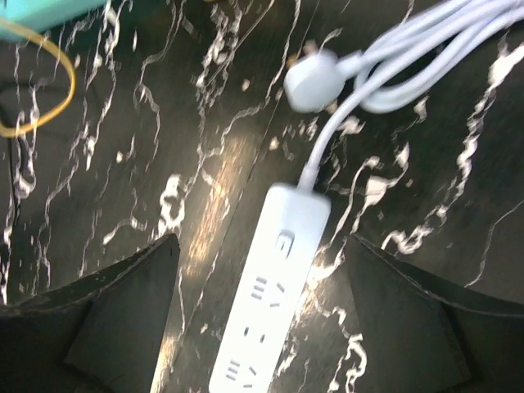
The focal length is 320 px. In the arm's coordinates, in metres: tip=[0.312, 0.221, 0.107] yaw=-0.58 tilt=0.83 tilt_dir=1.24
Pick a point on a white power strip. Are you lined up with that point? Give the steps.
White power strip: at (293, 216)
Where the gripper would land, going straight down: (289, 221)
Gap right in the image ≈ 0.002 m
Gap up in the image ≈ 0.004 m
Image right, in the arm's axes = (cos(yaw), sin(yaw)) = (cos(-0.58), sin(-0.58)) = (0.836, -0.548)
Image up, in the arm's axes = (-sin(yaw), cos(yaw)) = (0.548, 0.836)
Move = gap right × image right + gap up × image up = 0.002 × (0.836, -0.548) + 0.004 × (0.548, 0.836) = (0.004, 0.002) m
New position = tip + move = (0.312, 0.221) + (0.004, 0.002) = (0.316, 0.223) m
Distance to move = √(0.004² + 0.002²) = 0.004 m
Lined up (within 0.02 m)? 0.004 < 0.02, so yes
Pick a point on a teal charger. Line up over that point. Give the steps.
Teal charger: at (38, 15)
Where the gripper would land, going straight down: (289, 221)
Gap right in the image ≈ -0.200 m
Gap up in the image ≈ 0.159 m
Image right, in the arm's axes = (cos(yaw), sin(yaw)) = (cos(-0.58), sin(-0.58)) = (0.836, -0.548)
Image up, in the arm's axes = (-sin(yaw), cos(yaw)) = (0.548, 0.836)
Move = gap right × image right + gap up × image up = -0.200 × (0.836, -0.548) + 0.159 × (0.548, 0.836) = (-0.080, 0.243) m
New position = tip + move = (0.312, 0.221) + (-0.080, 0.243) = (0.232, 0.464) m
Distance to move = √((-0.080)² + 0.243²) = 0.256 m
Already lined up (within 0.02 m)? 0.256 ≥ 0.02, so no
